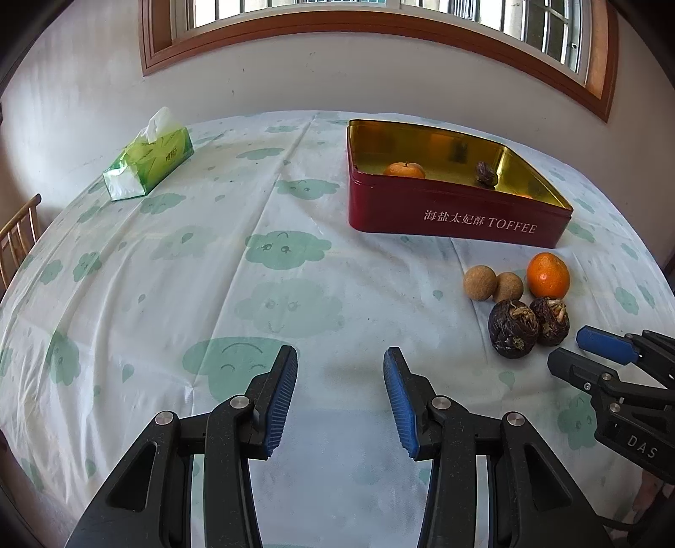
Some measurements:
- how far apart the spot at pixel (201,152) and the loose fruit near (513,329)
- around 47.8 centimetres
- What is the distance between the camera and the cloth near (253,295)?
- around 16.6 centimetres
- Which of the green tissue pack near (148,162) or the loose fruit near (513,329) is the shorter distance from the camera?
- the loose fruit
